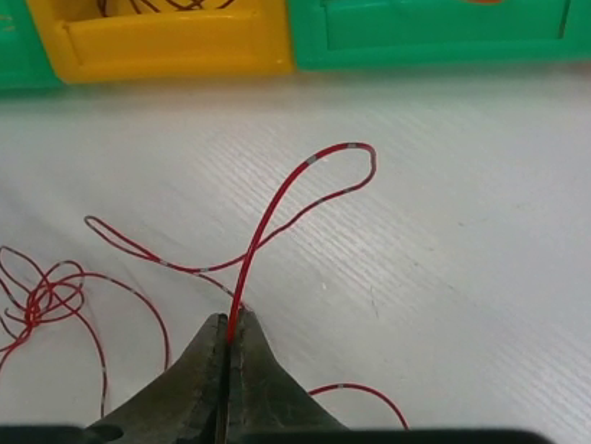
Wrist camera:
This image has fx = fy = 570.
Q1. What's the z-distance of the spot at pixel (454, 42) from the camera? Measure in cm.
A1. 23.3

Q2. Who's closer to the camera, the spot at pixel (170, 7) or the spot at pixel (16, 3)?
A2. spot at pixel (16, 3)

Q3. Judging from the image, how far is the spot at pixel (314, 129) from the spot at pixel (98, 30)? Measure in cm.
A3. 10.9

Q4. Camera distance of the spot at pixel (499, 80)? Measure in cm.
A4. 26.1

